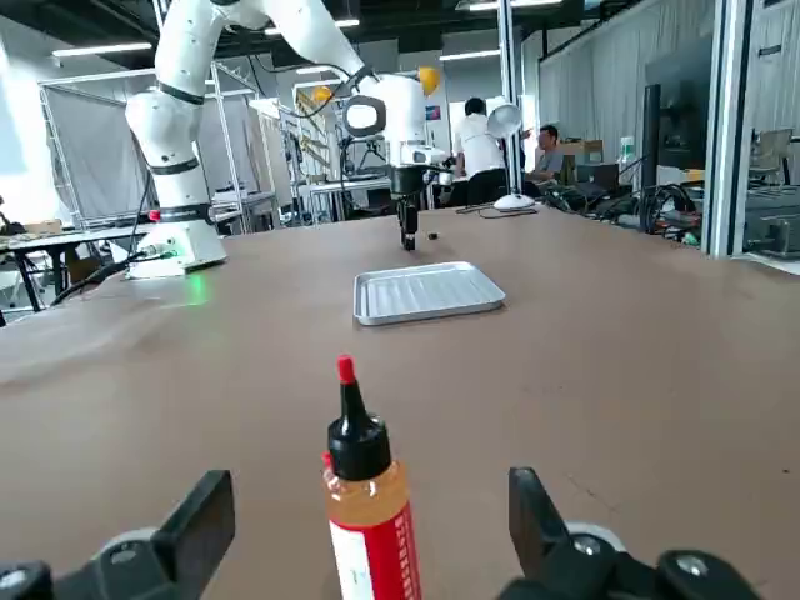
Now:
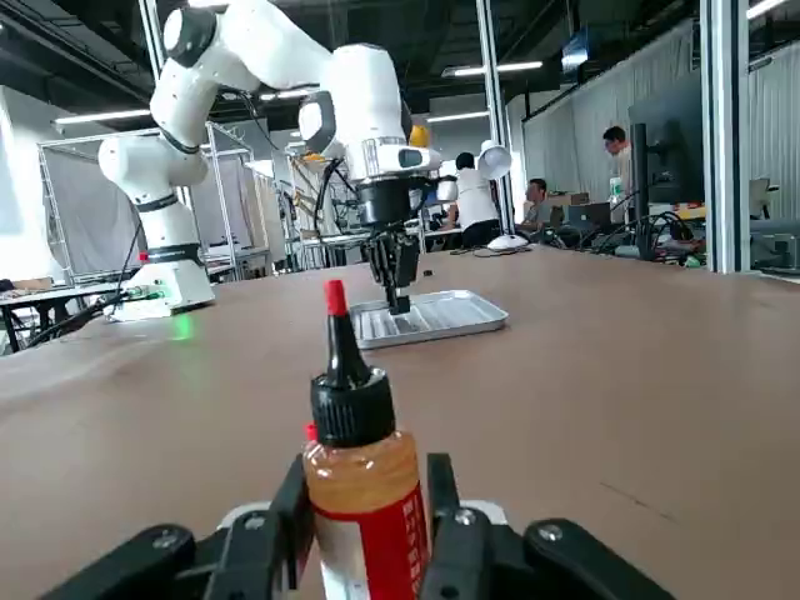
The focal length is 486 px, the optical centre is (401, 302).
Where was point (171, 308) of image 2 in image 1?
[185, 267]
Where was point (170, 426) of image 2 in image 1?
[197, 401]
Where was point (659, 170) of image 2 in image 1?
[671, 133]
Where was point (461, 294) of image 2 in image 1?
[464, 267]
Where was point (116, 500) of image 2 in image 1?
[159, 472]
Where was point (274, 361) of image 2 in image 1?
[286, 334]
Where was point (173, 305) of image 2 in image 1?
[186, 264]
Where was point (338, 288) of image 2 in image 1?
[347, 360]
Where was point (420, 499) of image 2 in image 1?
[408, 515]
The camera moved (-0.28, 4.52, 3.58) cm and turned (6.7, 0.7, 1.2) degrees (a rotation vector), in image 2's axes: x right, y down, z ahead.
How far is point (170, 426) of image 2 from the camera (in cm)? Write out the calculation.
In image 1: (197, 401)
Lens distortion: small
Corrected for the turn = (197, 401) rotated by (-6.7, -0.7, -1.2) degrees = (186, 467)
Disparity in y = 467 − 426 = 41 px
Pixels from centre = 467 − 302 = 165 px
Depth = (focal length × move down − pixels from centre × move ahead) / disparity = (486 × 4.52 − 165 × 3.58) / 41 = (2196.72 − 590.7) / 41 = 1606.02 / 41 = 39.2 cm
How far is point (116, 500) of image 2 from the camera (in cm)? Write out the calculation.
In image 1: (159, 472)
Lens distortion: small
Corrected for the turn = (159, 472) rotated by (-6.7, -0.7, -1.2) degrees = (143, 546)
Disparity in y = 546 − 500 = 46 px
Pixels from centre = 546 − 302 = 244 px
Depth = (focal length × move down − pixels from centre × move ahead) / disparity = (486 × 4.52 − 244 × 3.58) / 46 = (2196.72 − 873.52) / 46 = 1323.2 / 46 = 28.8 cm
